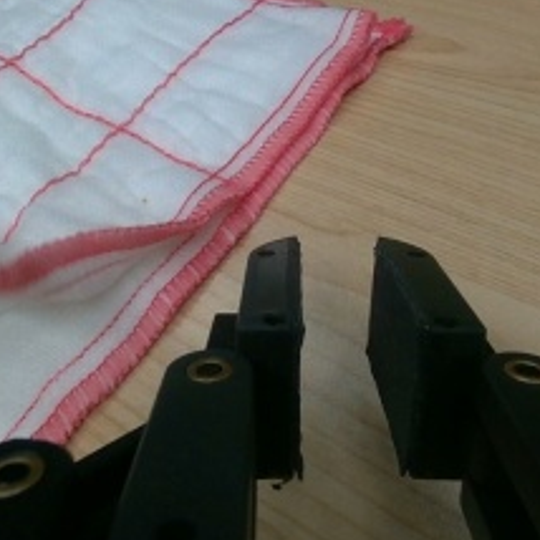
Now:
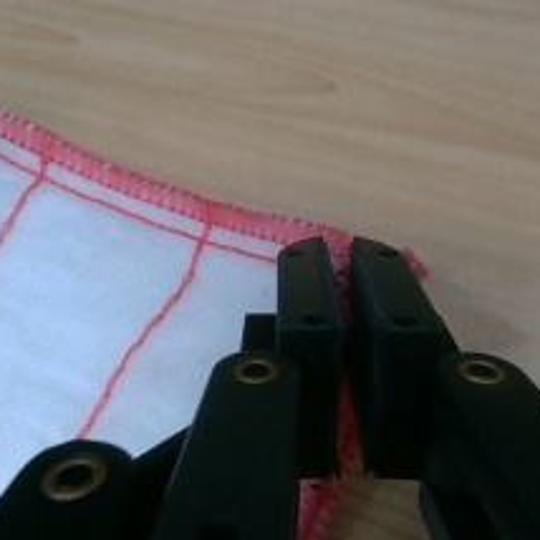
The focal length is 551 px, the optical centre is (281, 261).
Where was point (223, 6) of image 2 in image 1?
out of view
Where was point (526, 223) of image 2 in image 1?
[475, 2]
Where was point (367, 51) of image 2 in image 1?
out of view
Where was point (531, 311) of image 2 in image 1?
[471, 38]
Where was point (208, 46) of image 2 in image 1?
out of view
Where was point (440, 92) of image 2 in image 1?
out of view
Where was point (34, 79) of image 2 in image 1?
out of view
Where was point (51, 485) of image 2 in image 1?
on the gripper
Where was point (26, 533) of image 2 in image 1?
on the gripper
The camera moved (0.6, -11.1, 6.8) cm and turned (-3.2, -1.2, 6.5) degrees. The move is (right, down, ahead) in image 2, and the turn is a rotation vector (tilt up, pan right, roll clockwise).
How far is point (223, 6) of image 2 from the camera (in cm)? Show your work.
Same point in image 1: out of view, so can't triangulate
Estimated depth ≈ 19.8 cm
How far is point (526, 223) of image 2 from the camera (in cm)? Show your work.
Same point in image 1: (475, 2)
Lens distortion: small
Without the rotation = (475, 2) rotated by (3.2, 1.2, -6.5) degrees = (460, -61)
Parallax in y = -61 − 223 = -284 px
Pixels from centre = -61 − 261 = -322 px
Depth = (focal length × move down − pixels from centre × move ahead) ÷ parallax = (551 × (-11.1) − (-322) × 6.8) ÷ (-284) = (-6116.1 − (-2189.6)) ÷ (-284) = -3926.5 ÷ (-284) = 13.8 cm
